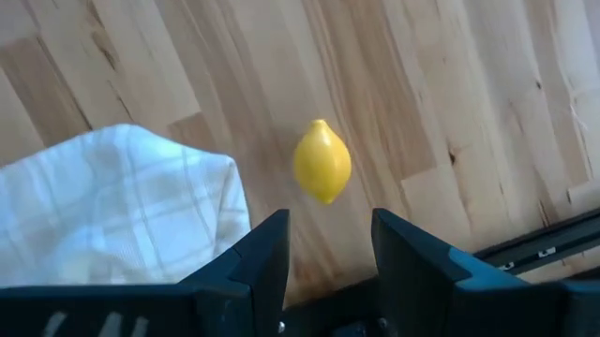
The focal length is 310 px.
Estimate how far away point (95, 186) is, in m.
0.233
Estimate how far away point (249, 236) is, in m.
0.082
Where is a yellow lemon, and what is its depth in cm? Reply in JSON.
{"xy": [322, 155], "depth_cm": 21.3}
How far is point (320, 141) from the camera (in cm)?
21.5
